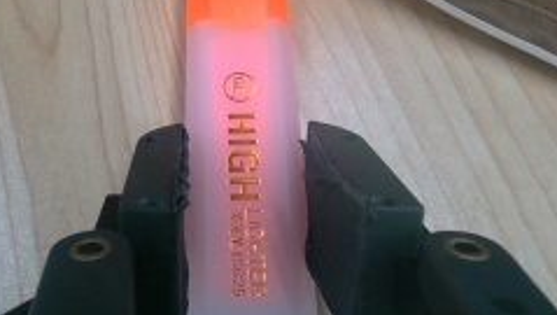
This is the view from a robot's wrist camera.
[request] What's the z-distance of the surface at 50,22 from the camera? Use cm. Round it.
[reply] 12
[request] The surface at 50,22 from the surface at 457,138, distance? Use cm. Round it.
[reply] 10
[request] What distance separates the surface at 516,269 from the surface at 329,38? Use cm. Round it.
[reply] 8
